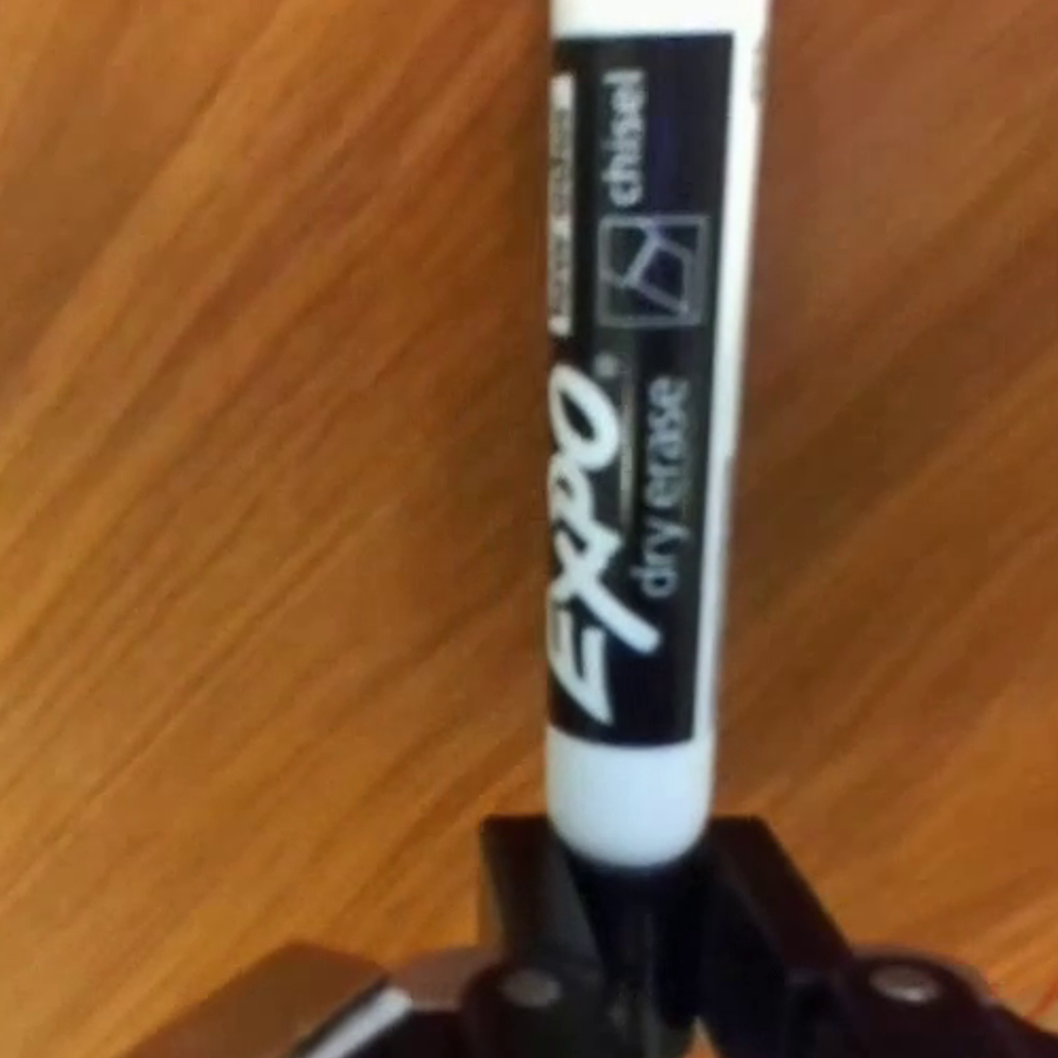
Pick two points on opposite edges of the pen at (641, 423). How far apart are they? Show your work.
Physical size ≈ 1.7 cm
Opposite edges: (550, 421), (737, 426)
Size in pixels = √((737 - 550)² + (426 - 421)²) = 187 px
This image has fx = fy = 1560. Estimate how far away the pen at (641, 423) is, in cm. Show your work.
Distance = focal length · physical size / size in pixels = 1560 · 1.7 / 187 = 14.2 cm
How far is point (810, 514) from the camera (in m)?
0.182
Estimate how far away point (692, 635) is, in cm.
15.2
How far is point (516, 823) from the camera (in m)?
0.169
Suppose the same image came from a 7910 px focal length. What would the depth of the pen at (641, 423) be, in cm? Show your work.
Distance = focal length · physical size / size in pixels = 7910 · 1.7 / 187 = 71.9 cm
